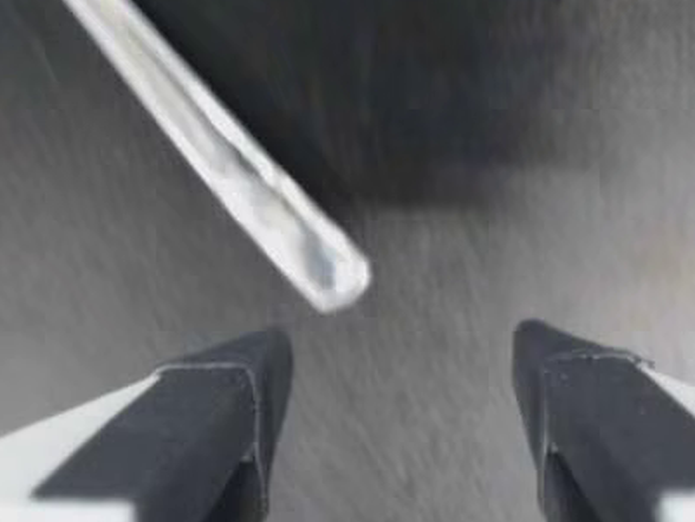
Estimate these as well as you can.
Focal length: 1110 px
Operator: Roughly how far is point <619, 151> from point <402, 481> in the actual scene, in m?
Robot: around 0.093 metres
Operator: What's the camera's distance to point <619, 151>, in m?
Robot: around 0.240 metres
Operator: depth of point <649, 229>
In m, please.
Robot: around 0.243 metres
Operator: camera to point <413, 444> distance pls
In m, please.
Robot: around 0.262 metres
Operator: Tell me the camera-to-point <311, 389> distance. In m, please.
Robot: around 0.261 metres
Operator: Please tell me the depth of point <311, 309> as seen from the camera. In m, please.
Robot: around 0.256 metres
